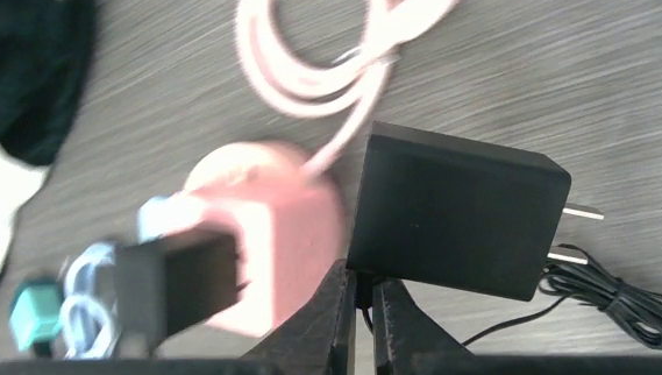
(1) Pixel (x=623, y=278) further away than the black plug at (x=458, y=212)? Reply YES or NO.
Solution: YES
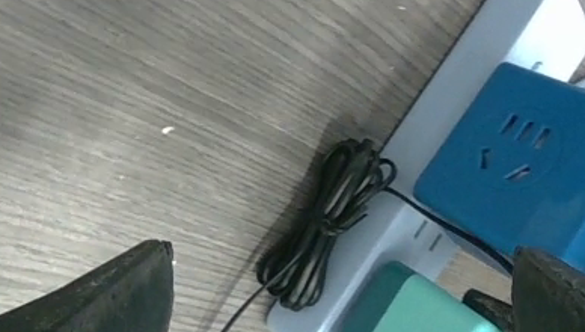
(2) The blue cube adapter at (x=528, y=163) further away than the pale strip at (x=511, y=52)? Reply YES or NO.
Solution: NO
